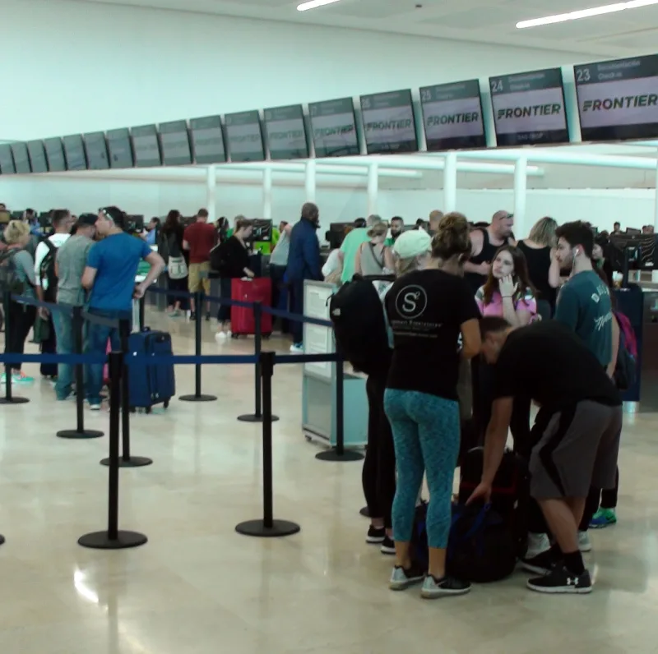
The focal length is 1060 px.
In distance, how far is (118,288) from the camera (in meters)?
8.05

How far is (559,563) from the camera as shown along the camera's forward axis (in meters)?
4.50

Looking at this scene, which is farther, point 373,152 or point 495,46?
point 495,46

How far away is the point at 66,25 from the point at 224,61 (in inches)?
150

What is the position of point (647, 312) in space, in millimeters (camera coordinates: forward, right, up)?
(9008, 2700, 122)

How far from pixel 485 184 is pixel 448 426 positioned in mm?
21580

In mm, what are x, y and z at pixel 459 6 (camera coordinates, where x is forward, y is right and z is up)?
(22547, 2764, 6810)

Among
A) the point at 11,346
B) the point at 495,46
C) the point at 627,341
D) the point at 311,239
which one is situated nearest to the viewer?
the point at 627,341

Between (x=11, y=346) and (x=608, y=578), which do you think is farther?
(x=11, y=346)

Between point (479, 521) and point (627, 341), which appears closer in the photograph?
point (479, 521)

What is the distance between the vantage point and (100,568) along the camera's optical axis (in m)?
4.68

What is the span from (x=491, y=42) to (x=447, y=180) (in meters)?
17.3

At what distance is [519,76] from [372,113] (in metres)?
2.28

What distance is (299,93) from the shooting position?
2645 centimetres

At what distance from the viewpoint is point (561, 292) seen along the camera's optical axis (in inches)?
194

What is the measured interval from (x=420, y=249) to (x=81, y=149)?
16.1m

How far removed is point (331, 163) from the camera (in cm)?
1919

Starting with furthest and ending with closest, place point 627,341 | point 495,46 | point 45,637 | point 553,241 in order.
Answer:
point 495,46
point 553,241
point 627,341
point 45,637

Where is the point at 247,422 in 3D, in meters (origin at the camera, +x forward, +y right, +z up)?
(8.09, -0.62, -0.73)

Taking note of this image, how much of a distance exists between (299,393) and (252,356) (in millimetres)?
3894

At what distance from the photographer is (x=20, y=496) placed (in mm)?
5871

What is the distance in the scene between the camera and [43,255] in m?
9.24

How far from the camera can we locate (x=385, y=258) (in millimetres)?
8984
